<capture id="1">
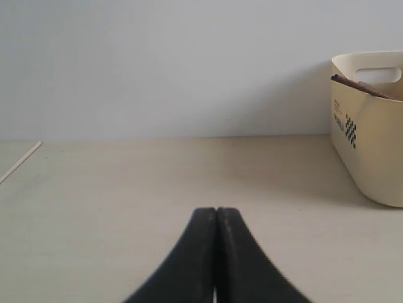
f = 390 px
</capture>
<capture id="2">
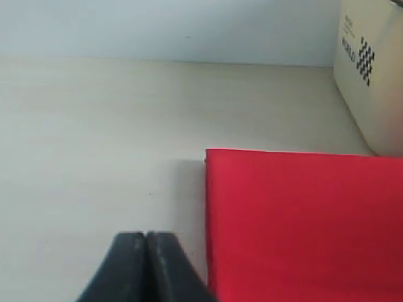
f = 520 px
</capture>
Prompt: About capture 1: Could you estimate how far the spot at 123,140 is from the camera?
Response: 71.4 centimeters

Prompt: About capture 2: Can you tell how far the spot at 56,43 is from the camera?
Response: 65.6 centimeters

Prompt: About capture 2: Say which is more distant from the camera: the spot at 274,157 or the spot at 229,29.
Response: The spot at 229,29

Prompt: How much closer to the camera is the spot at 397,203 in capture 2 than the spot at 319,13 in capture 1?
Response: 17.1 centimeters

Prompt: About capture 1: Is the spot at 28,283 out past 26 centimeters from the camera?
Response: Yes

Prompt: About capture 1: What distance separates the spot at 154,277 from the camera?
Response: 8.0 centimeters

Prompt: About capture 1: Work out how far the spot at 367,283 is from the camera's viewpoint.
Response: 37.6 centimeters

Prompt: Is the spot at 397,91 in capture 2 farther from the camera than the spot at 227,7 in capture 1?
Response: No

